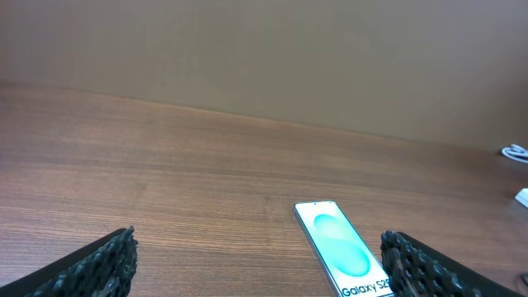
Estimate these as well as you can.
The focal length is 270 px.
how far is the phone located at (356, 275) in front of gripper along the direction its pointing About 13.1 cm
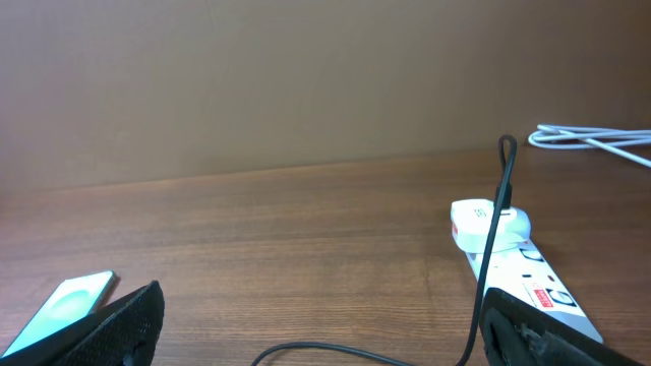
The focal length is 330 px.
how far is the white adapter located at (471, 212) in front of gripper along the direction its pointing About 21.9 cm
